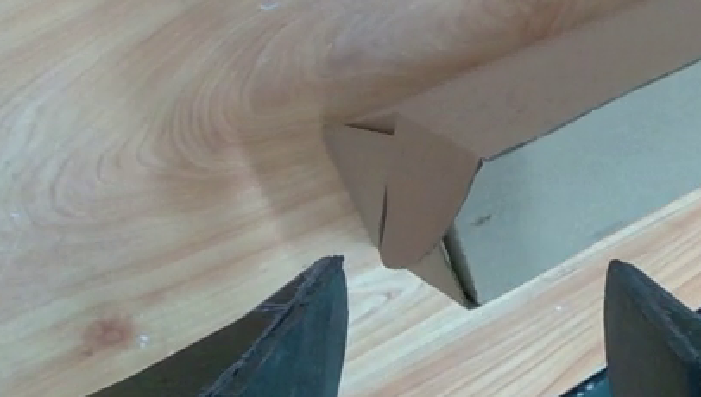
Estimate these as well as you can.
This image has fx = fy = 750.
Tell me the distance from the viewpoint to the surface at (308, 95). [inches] 11.0 inches
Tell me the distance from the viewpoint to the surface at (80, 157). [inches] 10.4 inches
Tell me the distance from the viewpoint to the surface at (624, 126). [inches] 8.1 inches
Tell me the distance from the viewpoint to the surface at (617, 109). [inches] 8.0 inches
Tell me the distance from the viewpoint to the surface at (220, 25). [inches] 10.6 inches
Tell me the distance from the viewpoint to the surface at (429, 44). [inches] 11.4 inches
